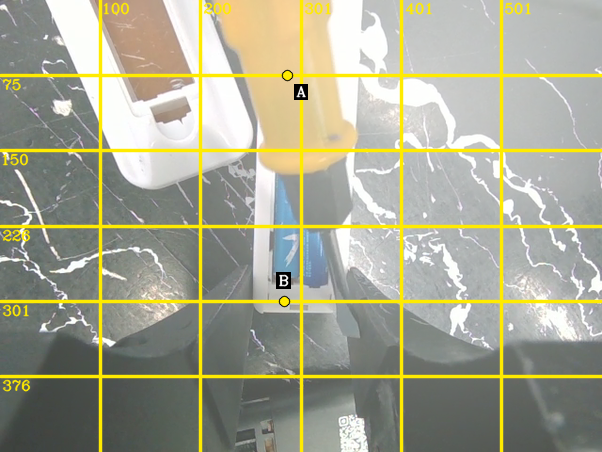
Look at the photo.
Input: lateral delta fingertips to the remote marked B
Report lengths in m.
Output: 0.005 to the left
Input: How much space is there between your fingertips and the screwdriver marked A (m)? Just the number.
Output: 0.102
